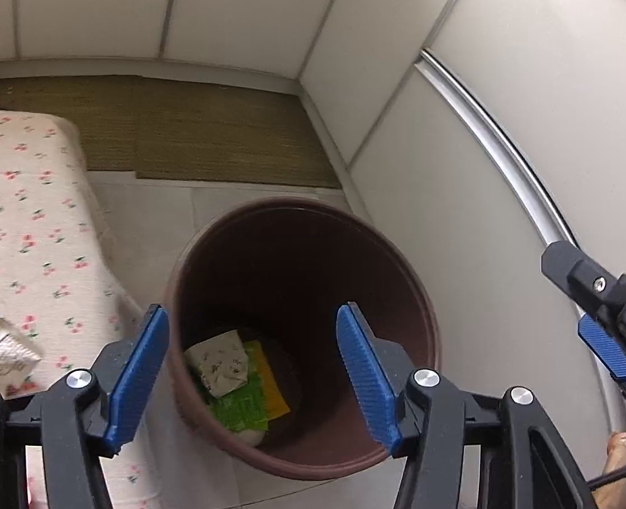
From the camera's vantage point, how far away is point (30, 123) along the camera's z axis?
0.910 feet

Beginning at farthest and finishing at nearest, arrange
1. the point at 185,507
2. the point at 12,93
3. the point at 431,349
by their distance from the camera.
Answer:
1. the point at 12,93
2. the point at 185,507
3. the point at 431,349

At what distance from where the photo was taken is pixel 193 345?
0.437 metres

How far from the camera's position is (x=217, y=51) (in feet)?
2.485

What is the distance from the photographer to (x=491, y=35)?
1.250 ft

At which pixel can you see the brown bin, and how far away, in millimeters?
(406, 281), 353 millimeters

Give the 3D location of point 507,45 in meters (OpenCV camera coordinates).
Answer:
(0.290, -0.278, 0.362)

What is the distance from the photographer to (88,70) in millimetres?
664

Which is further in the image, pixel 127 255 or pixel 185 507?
pixel 127 255

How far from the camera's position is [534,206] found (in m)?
0.373

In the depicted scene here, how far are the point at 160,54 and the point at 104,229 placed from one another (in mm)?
595

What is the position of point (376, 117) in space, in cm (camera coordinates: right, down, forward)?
(13.3, -26.5, 63.9)

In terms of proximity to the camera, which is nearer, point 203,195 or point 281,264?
point 281,264

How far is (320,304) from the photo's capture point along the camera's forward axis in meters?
0.444

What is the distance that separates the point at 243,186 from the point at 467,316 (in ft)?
1.657

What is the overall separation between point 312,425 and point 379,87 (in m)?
0.602

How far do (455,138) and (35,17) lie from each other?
929 mm

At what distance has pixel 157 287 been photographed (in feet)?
1.696
